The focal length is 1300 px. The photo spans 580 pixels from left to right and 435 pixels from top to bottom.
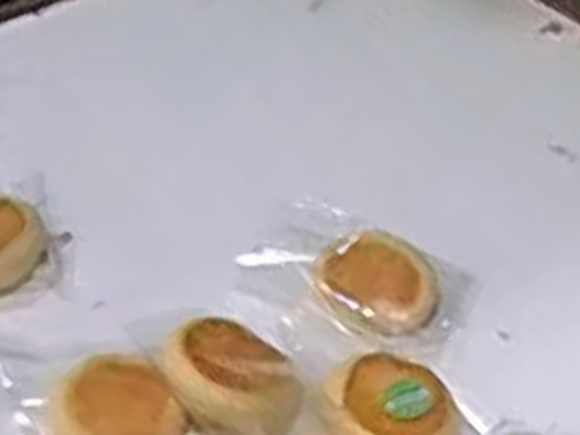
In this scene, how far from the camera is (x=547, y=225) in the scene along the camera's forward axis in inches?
46.28

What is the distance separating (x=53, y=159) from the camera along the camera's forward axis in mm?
1164

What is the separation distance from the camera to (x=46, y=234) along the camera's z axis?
1.045 meters

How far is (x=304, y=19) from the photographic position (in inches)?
54.27

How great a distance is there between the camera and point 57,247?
1053 mm

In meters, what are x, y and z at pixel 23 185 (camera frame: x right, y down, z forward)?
(-0.225, -0.027, 1.103)

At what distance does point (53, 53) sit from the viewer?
1.282 metres

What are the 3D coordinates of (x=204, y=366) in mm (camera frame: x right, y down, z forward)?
(-61, 106, 931)

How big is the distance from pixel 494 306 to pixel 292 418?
234 millimetres

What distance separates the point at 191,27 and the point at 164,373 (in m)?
0.501

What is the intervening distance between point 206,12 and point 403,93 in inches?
9.25

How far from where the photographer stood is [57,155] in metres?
1.167

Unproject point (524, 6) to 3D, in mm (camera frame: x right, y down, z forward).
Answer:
(256, -230, 1407)

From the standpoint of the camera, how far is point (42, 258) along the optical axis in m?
1.035

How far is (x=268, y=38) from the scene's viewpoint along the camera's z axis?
1.340m
